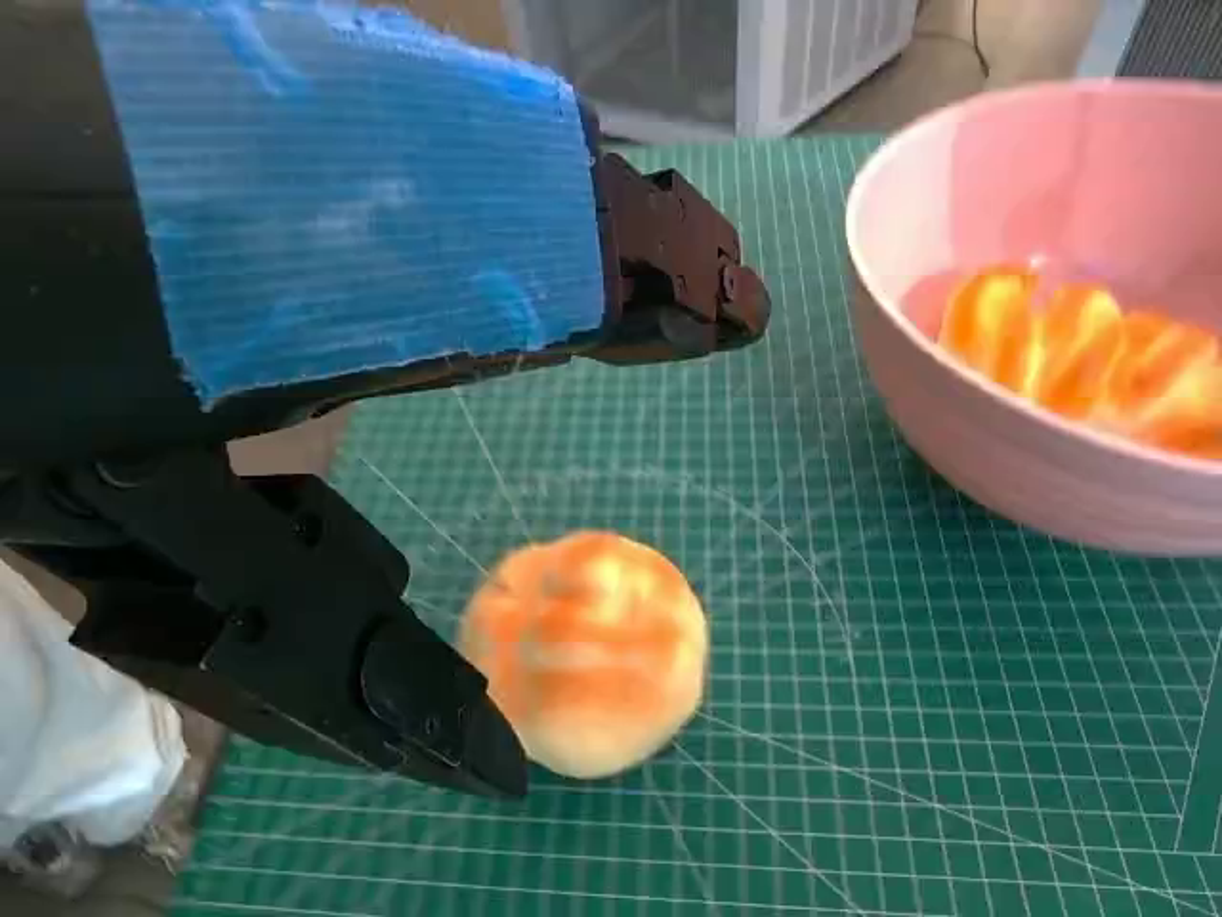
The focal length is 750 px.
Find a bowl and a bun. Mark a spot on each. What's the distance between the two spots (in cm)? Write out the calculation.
Bowl: pixel (1041, 488), depth ~ 20.1 cm
Bun: pixel (587, 652), depth ~ 21.0 cm
Difference in the image plane ~ 13.1 cm
Depth difference = 21.0 - 20.1 = 0.9 cm
Total distance = sqrt(difference in the image plane**2 + depth difference**2) = sqrt(13.1**2 + 0.9**2) = 13.1 cm
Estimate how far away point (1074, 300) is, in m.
0.259
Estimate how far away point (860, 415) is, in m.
0.320
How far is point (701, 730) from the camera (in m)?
0.244
